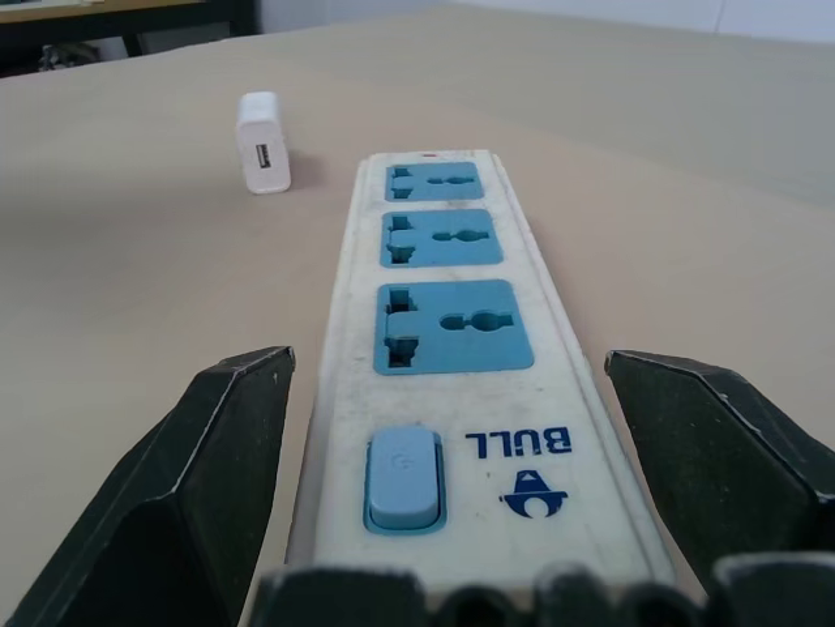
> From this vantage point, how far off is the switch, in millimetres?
79
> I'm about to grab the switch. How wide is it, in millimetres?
11
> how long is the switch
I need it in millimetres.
17
